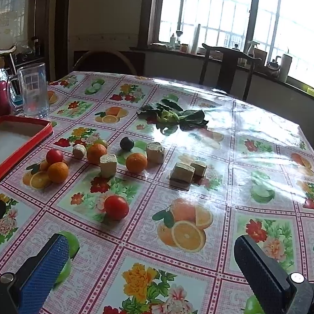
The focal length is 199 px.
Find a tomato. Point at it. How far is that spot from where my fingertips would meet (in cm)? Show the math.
Where the fingertips would meet: at (152, 233), depth ≈ 12.9 cm
Tomato: at (117, 207), depth ≈ 24.5 cm
Forward = object depth − fingertip depth = 24.5 − 12.9 = 11.6 cm
Right of the fingertips ≈ -4.3 cm
Down from the fingertips ≈ 0.1 cm
Straight-line distance = √(forward² + right² + down²) = √(11.6² + (-4.3)² + 0.1²) = 12.4 cm
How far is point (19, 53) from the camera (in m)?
1.074
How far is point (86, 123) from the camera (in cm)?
45.2
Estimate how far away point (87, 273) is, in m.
0.197
